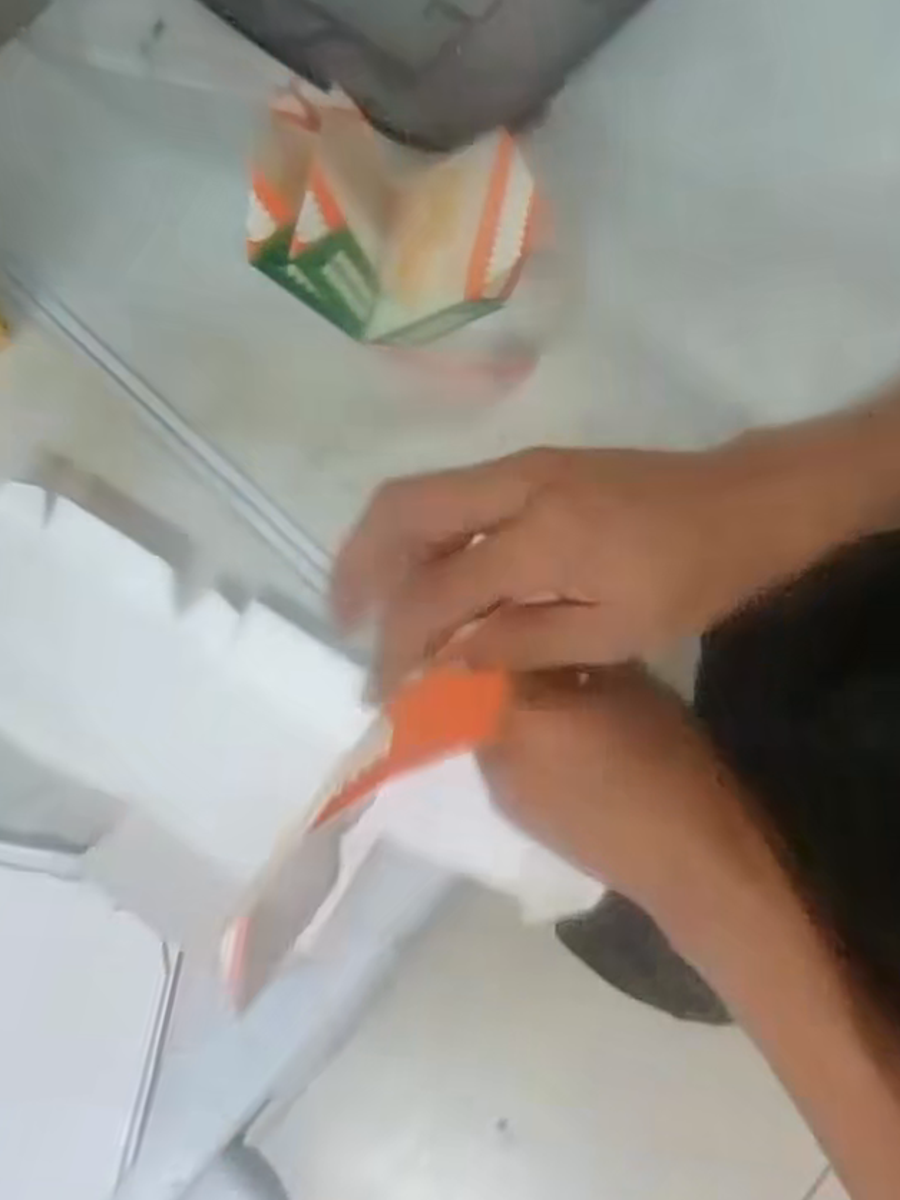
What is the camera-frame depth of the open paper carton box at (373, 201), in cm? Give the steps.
Edge pixels: (246, 219), (534, 219)
Actual size across the line of sight ≈ 16.1 cm
Apparent size = 534 - 246 = 288 px
Focal length ≈ 960 px
Distance = focal length · actual size / apparent size = 960 · 16.1 / 288 = 53.7 cm
